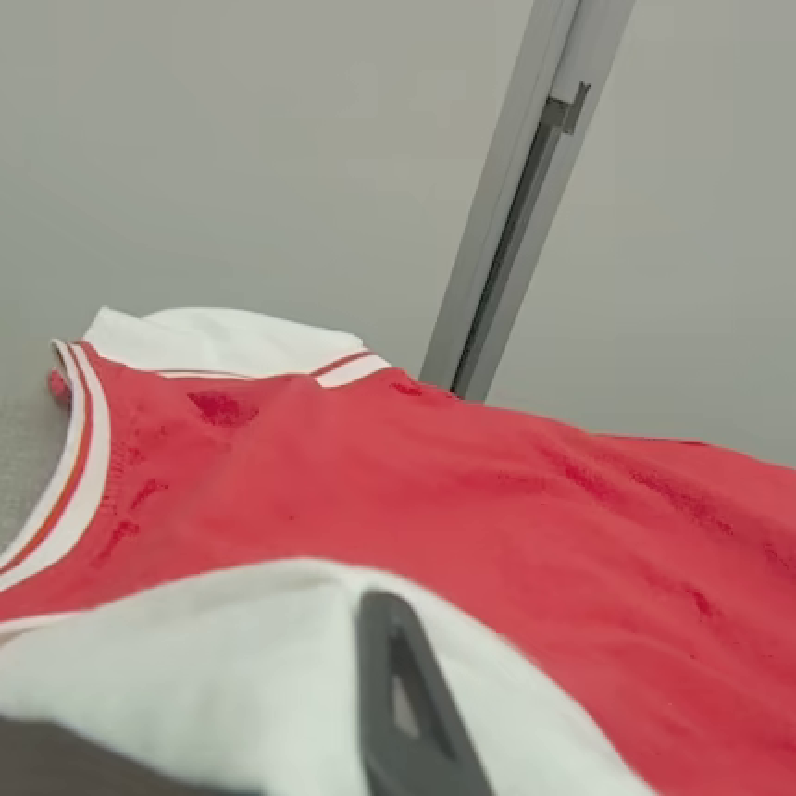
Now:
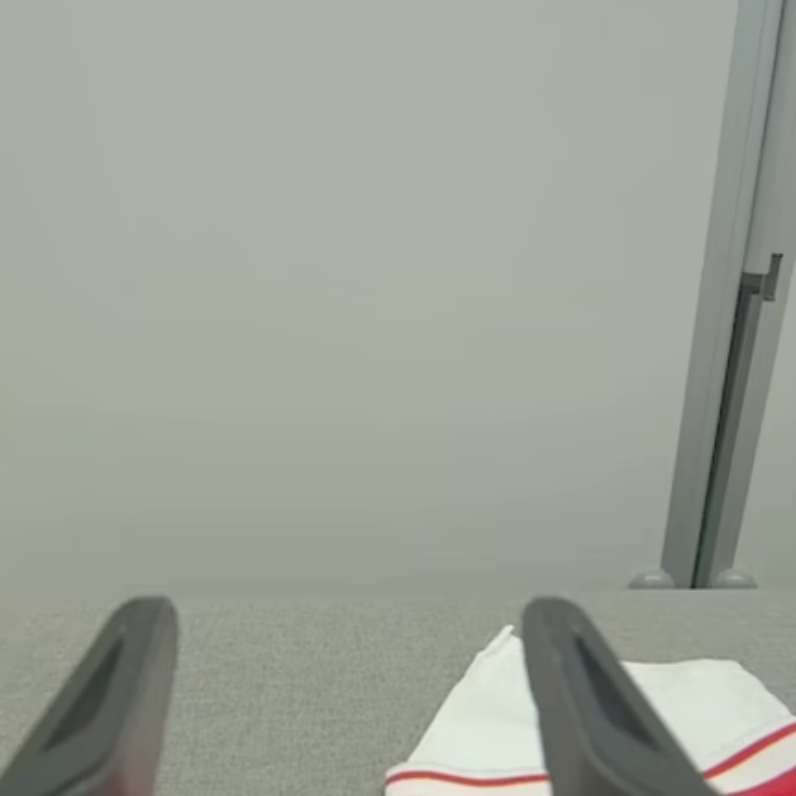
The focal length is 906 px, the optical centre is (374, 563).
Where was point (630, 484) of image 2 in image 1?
[399, 297]
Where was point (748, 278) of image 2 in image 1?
[553, 104]
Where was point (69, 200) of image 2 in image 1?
out of view
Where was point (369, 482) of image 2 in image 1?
[117, 238]
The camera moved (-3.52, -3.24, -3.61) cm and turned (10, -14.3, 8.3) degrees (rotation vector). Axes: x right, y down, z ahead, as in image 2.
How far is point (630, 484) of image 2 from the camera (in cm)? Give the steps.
In image 1: (399, 297)
Lens distortion: small
With the camera's turn undone = (399, 297) rotated by (-10, 14.3, -8.3) degrees = (598, 439)
Parallax in y = 439 - 484 = -45 px
Pixels from centre = 439 - 563 = -124 px
Depth = (focal length · move down - pixels from centre · move ahead) / parallax = (906 · (-3.24) - (-124) · (-3.61)) / (-45) = (-2935.44 - 447.64) / (-45) = -3383.08 / (-45) = 75.2 cm
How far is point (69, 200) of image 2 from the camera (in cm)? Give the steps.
In image 1: out of view, so can't triangulate
Depth by eye ≈ 66.9 cm
